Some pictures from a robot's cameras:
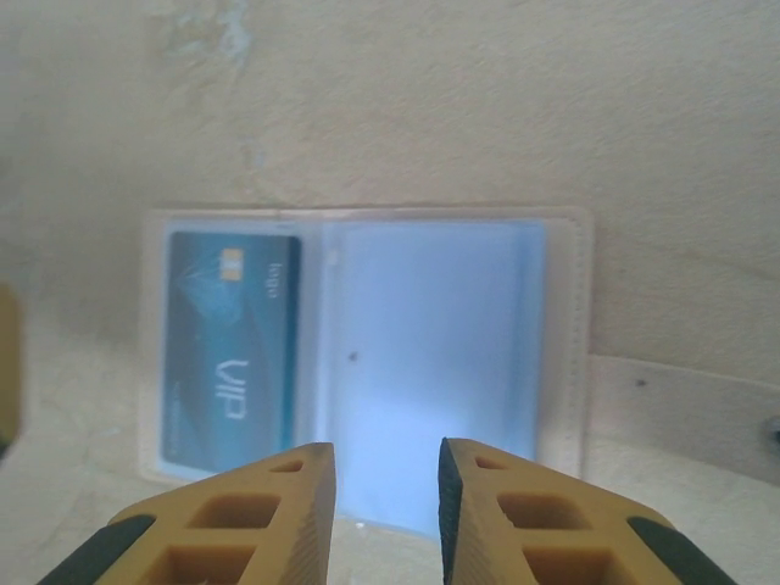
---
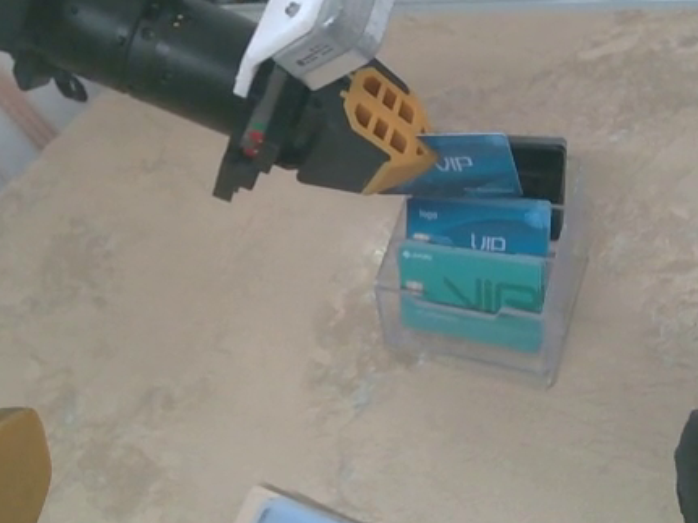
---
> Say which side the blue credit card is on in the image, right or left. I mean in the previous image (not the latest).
Left.
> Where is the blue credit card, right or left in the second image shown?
Right.
